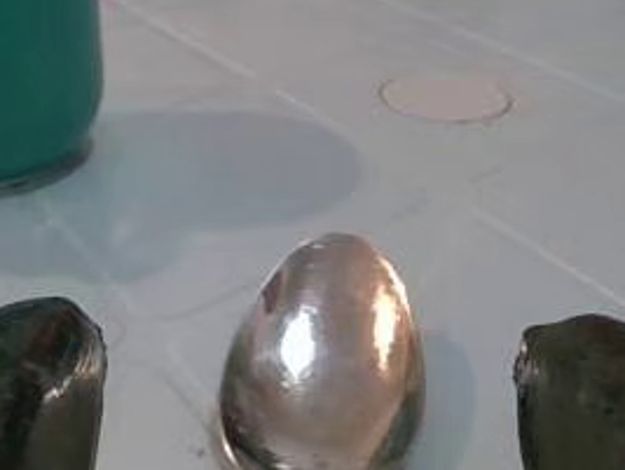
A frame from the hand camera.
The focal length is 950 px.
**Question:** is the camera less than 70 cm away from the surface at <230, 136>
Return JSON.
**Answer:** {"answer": true}

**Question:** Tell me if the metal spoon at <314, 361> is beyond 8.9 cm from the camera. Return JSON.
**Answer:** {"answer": true}

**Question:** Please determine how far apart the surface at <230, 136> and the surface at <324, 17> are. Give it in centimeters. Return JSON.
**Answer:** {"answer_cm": 13.5}

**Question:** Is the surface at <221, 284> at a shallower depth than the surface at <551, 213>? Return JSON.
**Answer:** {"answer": true}

